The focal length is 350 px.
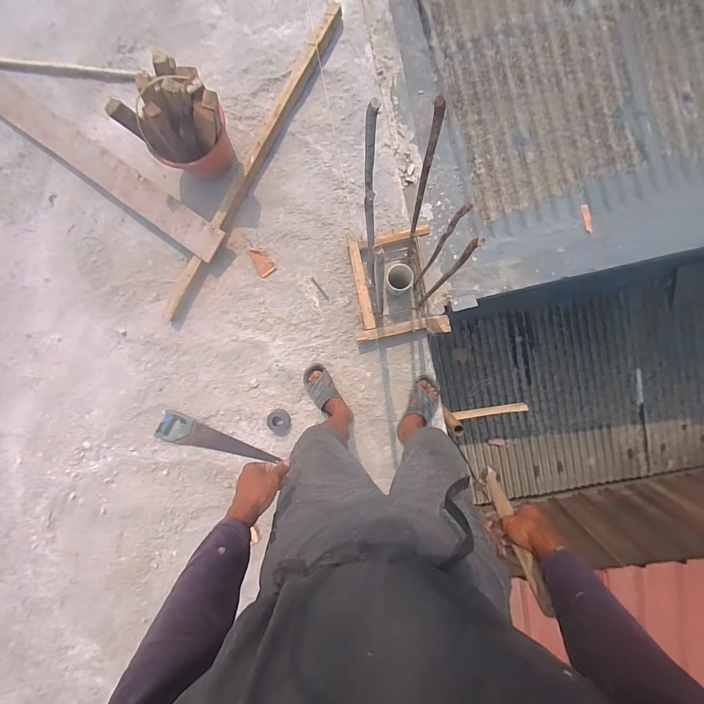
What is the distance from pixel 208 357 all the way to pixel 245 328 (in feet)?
0.71

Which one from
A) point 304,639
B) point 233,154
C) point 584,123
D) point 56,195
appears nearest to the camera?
point 304,639

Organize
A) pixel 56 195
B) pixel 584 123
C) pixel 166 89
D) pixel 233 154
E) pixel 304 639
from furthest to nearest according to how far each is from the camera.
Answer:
pixel 584 123, pixel 56 195, pixel 233 154, pixel 166 89, pixel 304 639

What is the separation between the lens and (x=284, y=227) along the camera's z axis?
57.64 inches

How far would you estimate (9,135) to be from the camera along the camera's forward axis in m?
1.43

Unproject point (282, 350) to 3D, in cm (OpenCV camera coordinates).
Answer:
(-29.3, -0.8, 147.9)

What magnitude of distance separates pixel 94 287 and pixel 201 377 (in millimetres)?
603

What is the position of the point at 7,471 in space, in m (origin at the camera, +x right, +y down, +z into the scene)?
(-1.690, 0.585, 1.727)

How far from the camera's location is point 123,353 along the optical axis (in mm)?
1564

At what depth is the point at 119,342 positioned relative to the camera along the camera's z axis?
1.56m

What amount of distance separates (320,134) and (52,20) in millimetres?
1177

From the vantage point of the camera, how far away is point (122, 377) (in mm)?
1566

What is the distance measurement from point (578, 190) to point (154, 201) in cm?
196.7

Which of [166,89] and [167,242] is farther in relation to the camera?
[167,242]

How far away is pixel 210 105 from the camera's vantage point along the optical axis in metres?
1.14

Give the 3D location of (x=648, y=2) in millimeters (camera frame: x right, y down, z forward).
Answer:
(1523, -1793, 1804)

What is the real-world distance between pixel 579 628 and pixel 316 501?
40.4 cm

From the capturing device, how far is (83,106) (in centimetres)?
147.5

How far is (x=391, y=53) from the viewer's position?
1.63 meters

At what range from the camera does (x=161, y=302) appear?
4.885ft

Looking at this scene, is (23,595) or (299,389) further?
(23,595)

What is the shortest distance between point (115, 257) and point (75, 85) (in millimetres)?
732

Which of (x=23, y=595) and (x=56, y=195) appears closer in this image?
(x=56, y=195)
